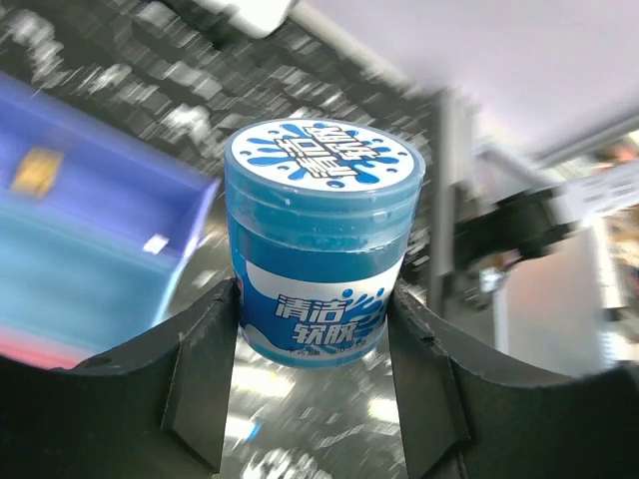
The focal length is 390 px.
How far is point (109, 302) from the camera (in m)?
0.312
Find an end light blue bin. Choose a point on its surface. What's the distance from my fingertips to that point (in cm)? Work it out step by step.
Where the fingertips would meet: at (316, 293), depth ≈ 14.9 cm
End light blue bin: at (83, 286), depth ≈ 30.5 cm
Forward = object depth - fingertip depth = 30.5 - 14.9 = 15.6 cm
Right of the fingertips ≈ -18.6 cm
Down from the fingertips ≈ 1.5 cm
Total distance = √(forward² + right² + down²) = √(15.6² + (-18.6)² + 1.5²) = 24.3 cm
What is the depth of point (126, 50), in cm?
39.2
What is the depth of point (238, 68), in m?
0.465
